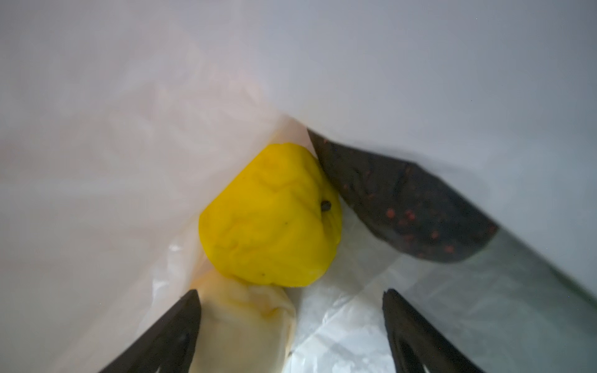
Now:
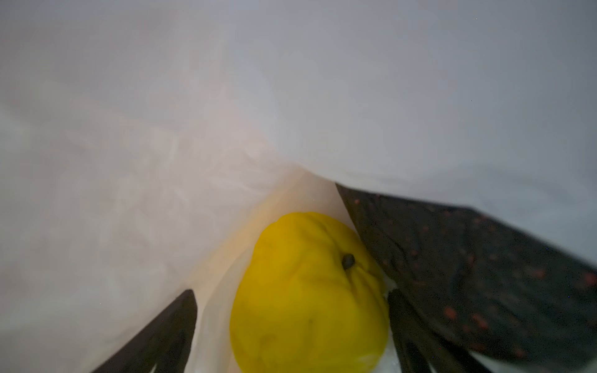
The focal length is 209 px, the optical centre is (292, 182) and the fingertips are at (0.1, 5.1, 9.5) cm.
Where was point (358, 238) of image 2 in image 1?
[328, 180]
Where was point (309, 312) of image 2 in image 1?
[286, 217]
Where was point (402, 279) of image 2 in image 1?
[357, 197]
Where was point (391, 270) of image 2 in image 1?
[349, 192]
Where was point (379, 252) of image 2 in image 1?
[341, 179]
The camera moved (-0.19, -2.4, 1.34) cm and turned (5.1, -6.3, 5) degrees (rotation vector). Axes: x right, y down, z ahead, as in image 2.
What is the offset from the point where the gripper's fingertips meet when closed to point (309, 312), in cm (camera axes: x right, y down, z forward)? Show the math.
Match in image 1: (286, 217)
Lens distortion: small
Corrected for the turn = (286, 217) rotated by (-5.1, 6.3, -5) degrees = (313, 236)
Disparity in y = 236 - 312 = -76 px
Pixels from centre = 236 - 182 = 54 px
Depth = (focal length × move down - pixels from centre × move ahead) / disparity = (209 × (-2.4) - 54 × 1.34) / (-76) = (-501.6 - 72.36) / (-76) = -573.96 / (-76) = 7.6 cm
Right of the camera ≈ 0.6 cm
Down from the camera ≈ 4.4 cm
Offset = (right, down, depth) - fingertips = (0.6, 4.4, 7.6) - (0.1, 5.1, 9.5) = (0.5, -0.7, -1.9) cm
Between the fingers? maybe
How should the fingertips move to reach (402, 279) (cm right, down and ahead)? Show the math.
Match in image 1: (357, 197)
Lens distortion: small
Corrected for the turn = (357, 197) rotated by (-5.1, 6.3, -5) degrees = (386, 210)
Disparity in y = 210 - 279 = -69 px
Pixels from centre = 210 - 182 = 28 px
Depth = (focal length × move down - pixels from centre × move ahead) / disparity = (209 × (-2.4) - 28 × 1.34) / (-69) = (-501.6 - 37.52) / (-69) = -539.12 / (-69) = 7.8 cm
Right of the camera ≈ 4.1 cm
Down from the camera ≈ 3.4 cm
Offset = (right, down, depth) - fingertips = (4.1, 3.4, 7.8) - (0.1, 5.1, 9.5) = (4.0, -1.7, -1.7) cm
Between the fingers? no
